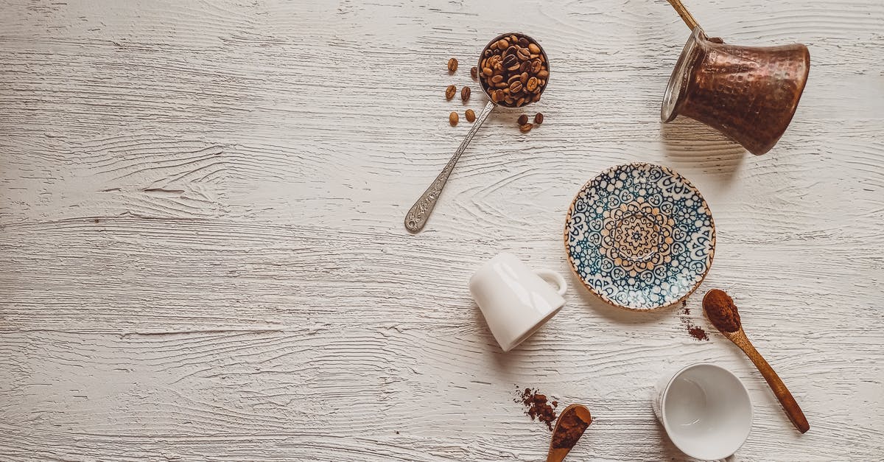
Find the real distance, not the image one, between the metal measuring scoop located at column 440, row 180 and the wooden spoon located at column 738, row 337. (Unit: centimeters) 25.6 centimetres
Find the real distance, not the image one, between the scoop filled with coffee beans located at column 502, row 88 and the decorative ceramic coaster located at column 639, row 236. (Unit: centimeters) 15.3 centimetres
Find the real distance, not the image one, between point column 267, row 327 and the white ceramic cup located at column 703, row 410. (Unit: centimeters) 33.9 centimetres
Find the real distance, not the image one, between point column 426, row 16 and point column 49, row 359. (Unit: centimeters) 39.5 centimetres
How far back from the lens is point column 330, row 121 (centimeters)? 48.4 centimetres
